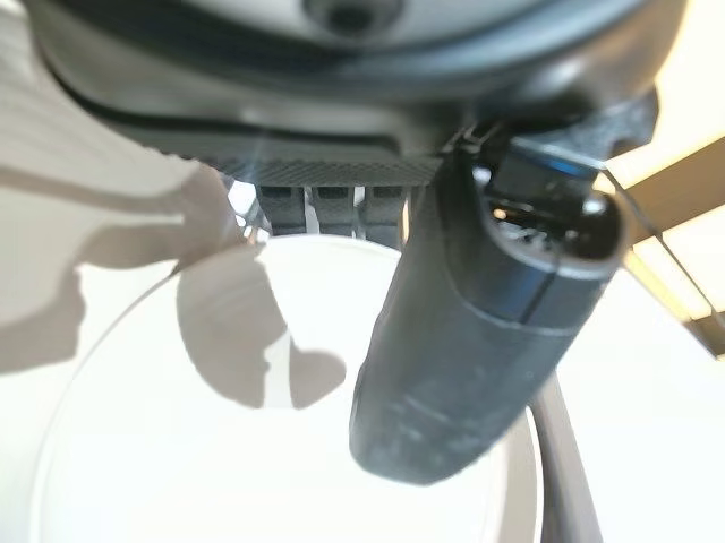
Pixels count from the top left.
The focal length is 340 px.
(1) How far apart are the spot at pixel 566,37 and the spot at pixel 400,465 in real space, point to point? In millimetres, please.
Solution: Roughly 79 millimeters
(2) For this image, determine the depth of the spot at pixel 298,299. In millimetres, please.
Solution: Roughly 159 millimeters
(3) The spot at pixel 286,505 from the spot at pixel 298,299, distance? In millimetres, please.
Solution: Roughly 84 millimeters
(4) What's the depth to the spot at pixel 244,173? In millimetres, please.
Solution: Roughly 74 millimeters
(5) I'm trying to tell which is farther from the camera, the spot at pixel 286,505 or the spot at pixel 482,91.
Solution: The spot at pixel 286,505
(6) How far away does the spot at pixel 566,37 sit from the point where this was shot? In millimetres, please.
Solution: Roughly 40 millimeters
